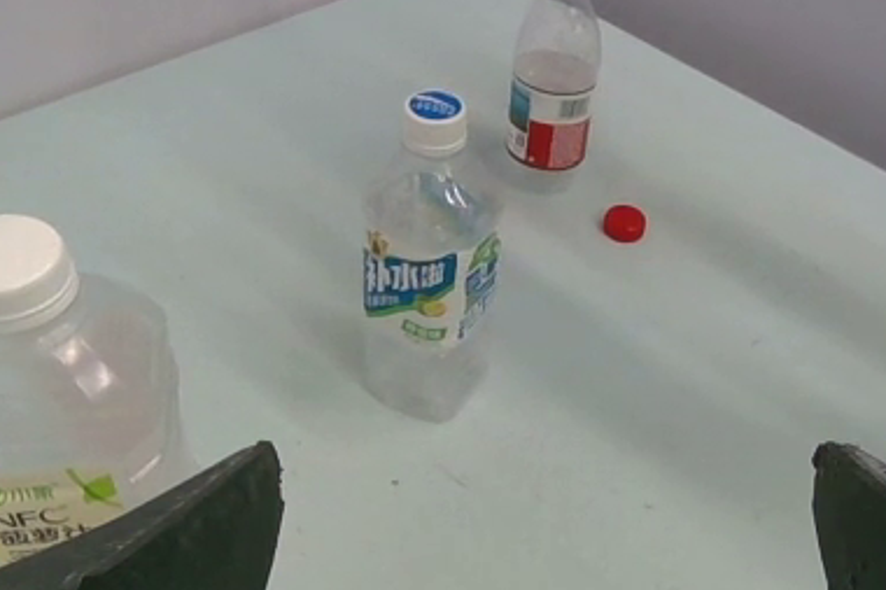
Input: Suppose a hand presses on the camera-view right side of the large bottle at (47, 406) and shoves it sideways; will the large bottle at (47, 406) go away from the gripper or toward the gripper?
Output: away from the gripper
Input: If you stood behind the lens, would the large bottle at (47, 406) be on your right compared to the small bottle at (437, 208)?
Output: no
